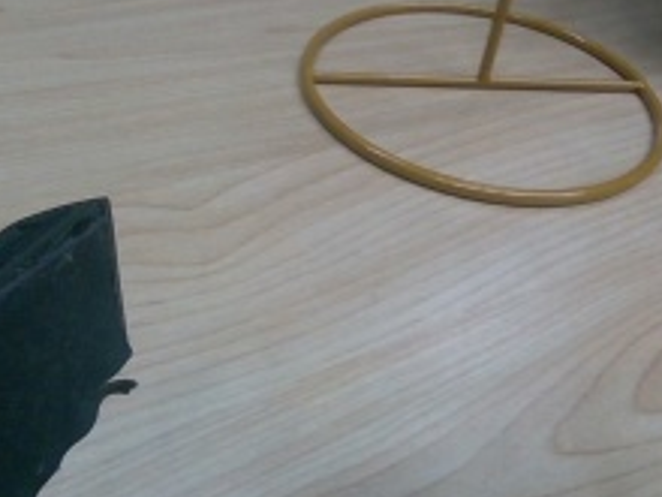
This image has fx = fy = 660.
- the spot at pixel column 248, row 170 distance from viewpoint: 23.0 cm
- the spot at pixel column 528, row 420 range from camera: 16.6 cm
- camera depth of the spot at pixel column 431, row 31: 31.9 cm
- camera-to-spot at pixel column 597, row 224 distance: 22.2 cm
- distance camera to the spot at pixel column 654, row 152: 25.2 cm
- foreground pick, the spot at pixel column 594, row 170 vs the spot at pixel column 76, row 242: The spot at pixel column 76, row 242
